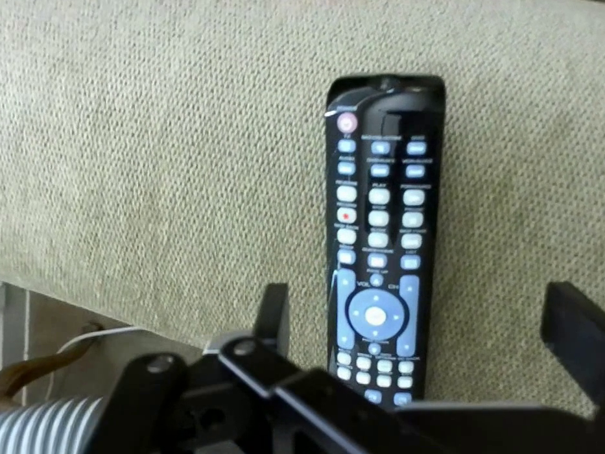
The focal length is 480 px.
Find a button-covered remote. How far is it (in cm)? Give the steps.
Location: (385, 227)
Edge pixels: (326, 237), (435, 243)
Span in the image = √((435 − 326)² + (243 − 237)²) = 109 px
Physical span ≈ 4.7 cm
Distance = focal length × physical span / span in the image = 480 × 4.7 / 109 = 20.7 cm
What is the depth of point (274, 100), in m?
0.24
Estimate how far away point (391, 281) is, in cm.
20.7
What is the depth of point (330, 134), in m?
0.20
